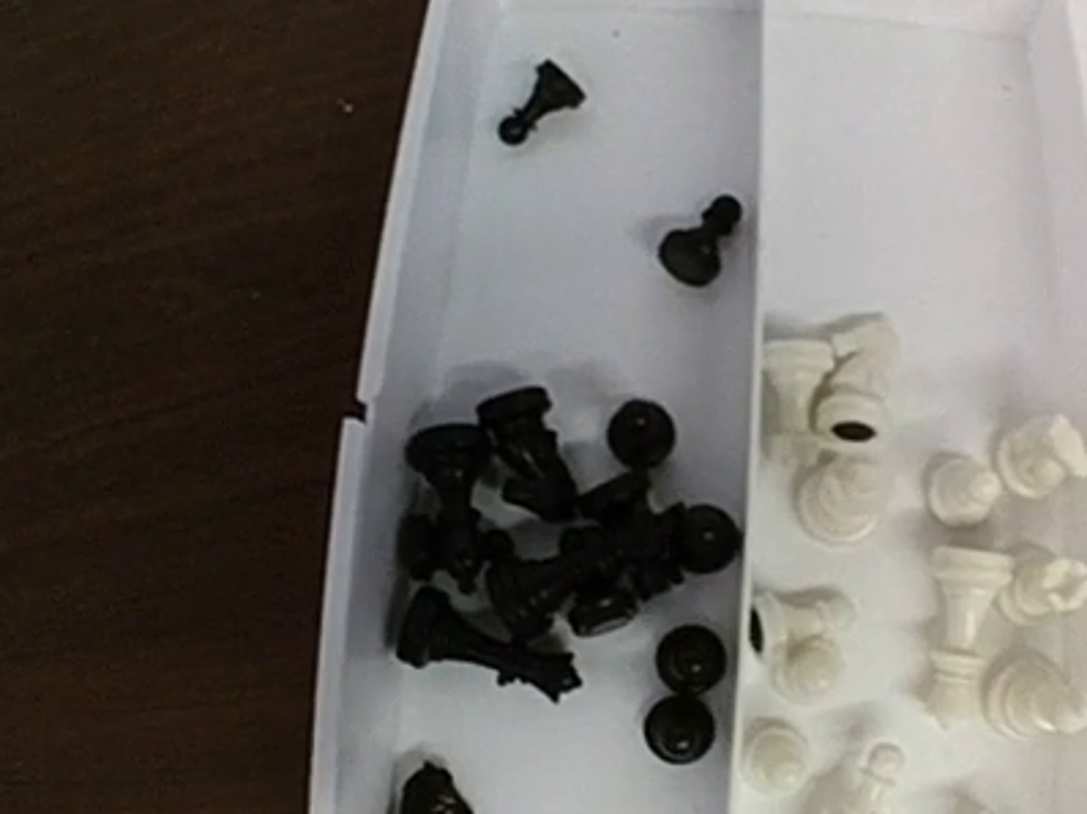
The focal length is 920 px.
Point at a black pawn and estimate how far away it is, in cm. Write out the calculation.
Position in the image: (681, 730)
Endpoints: (645, 729), (714, 729)
Size in the image = 714 − 645 = 69 px
Actual size ≈ 1.5 cm
Depth = focal length × actual size ÷ size in the image = 920 × 1.5 ÷ 69 = 20.0 cm
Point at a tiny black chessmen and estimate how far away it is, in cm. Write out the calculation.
Position in the image: (553, 91)
Endpoints: (503, 140), (567, 76)
Size in the image = √((567 − 503)² + (140 − 76)²) = 91 px
Actual size ≈ 2.4 cm
Depth = focal length × actual size ÷ size in the image = 920 × 2.4 ÷ 91 = 24.3 cm
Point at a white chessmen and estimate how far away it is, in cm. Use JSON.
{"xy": [1039, 457], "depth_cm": 19.3}
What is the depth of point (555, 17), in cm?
25.0
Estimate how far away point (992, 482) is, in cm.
20.4
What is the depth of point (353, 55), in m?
0.26
